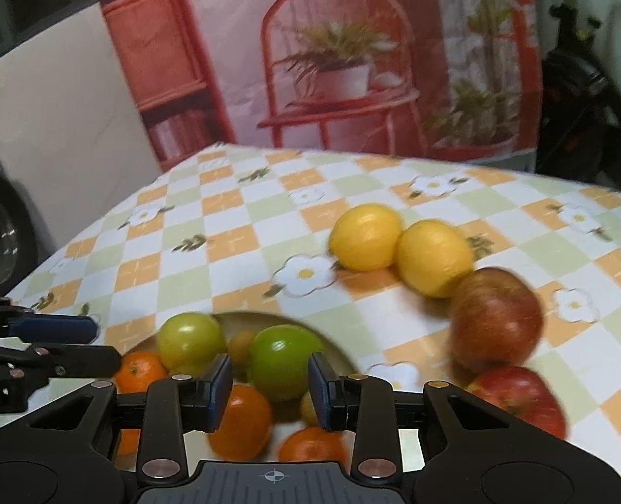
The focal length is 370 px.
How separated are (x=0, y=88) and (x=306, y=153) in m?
1.18

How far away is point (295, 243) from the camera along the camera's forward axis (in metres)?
0.37

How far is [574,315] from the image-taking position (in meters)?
0.23

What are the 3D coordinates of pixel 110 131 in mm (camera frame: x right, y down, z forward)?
(-669, -427, 1075)

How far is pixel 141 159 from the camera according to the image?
1.15 m

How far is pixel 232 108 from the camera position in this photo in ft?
2.84

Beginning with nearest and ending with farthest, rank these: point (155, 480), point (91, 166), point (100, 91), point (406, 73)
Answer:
point (155, 480) → point (406, 73) → point (100, 91) → point (91, 166)

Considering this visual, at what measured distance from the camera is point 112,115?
1.05m

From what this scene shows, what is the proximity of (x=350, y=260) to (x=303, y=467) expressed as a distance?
0.24 m

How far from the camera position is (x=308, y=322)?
279 mm

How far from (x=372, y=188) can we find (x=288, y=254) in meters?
0.15

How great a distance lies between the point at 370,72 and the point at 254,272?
30.60 inches

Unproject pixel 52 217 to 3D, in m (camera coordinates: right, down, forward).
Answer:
(-0.989, -0.151, 1.168)

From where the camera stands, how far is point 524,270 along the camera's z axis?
0.28m

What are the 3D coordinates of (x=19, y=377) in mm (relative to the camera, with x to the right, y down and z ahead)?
(-121, 51, 112)

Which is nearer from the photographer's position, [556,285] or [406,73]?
[556,285]

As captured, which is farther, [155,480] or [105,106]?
[105,106]

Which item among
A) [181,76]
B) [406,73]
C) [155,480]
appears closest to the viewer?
[155,480]

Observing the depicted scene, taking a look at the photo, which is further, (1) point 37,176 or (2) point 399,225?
(1) point 37,176

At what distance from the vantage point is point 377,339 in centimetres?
25.4

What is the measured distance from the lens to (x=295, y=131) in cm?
94.8

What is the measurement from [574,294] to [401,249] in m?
0.16

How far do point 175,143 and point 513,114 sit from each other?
1.06 metres
